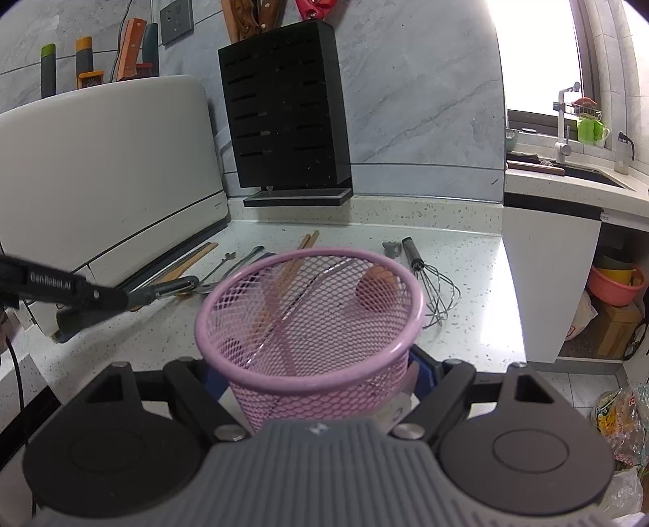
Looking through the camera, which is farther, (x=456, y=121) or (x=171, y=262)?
(x=171, y=262)

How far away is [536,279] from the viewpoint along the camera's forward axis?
0.791m

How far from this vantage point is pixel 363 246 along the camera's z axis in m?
0.363

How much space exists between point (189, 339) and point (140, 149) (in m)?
0.264

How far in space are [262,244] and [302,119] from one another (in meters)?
0.175

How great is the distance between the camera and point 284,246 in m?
0.392

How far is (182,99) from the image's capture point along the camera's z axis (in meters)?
0.364

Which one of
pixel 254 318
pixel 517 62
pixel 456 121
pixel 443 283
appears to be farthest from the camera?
pixel 517 62

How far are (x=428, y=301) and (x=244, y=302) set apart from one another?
0.610ft

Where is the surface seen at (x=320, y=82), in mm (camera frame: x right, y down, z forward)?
(-2, -226, 307)

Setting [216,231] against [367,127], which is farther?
[216,231]

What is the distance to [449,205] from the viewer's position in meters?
0.358

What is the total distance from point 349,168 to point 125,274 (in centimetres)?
33.3

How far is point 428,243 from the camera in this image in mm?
350

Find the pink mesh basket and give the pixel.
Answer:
(310, 324)

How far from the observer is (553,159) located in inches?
36.18

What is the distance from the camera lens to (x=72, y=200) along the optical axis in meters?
0.250

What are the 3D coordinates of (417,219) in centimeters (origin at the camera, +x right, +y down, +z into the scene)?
(12.7, -7.3, 38.6)
